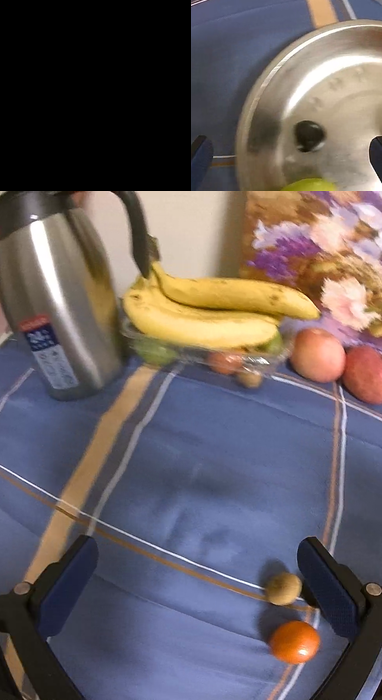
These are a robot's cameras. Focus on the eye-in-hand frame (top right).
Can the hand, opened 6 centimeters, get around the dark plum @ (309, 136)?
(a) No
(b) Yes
b
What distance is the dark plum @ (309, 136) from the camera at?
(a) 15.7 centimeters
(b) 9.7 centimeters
a
